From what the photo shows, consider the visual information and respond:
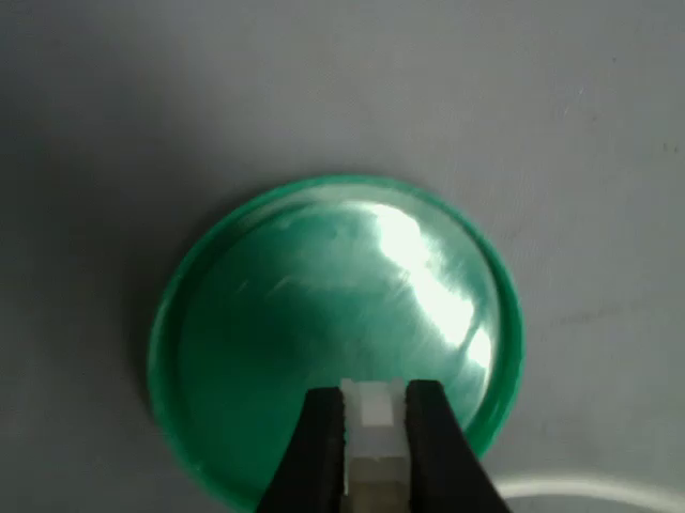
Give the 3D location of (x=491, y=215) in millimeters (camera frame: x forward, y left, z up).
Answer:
(150, -34, 9)

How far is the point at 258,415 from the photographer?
0.16 meters

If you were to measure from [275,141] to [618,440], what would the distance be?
4.56 inches

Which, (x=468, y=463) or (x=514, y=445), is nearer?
(x=468, y=463)

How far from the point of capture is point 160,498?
159 millimetres

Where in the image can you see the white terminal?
(374, 419)

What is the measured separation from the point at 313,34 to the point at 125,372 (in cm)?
8.6

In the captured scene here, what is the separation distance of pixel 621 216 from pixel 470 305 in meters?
0.04

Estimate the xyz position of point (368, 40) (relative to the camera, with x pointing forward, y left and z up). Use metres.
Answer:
(0.137, -0.005, 0.046)

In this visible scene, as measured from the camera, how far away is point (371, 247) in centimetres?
14.8

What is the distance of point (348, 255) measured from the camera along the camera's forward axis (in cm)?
14.8

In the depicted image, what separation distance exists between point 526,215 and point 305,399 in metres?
0.07

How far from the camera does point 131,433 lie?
0.15 m

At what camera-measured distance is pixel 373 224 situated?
0.482ft

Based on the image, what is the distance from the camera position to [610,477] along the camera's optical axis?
0.564ft

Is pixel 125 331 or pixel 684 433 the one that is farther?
pixel 684 433

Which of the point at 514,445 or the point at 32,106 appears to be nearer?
the point at 32,106

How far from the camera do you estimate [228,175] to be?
141 mm
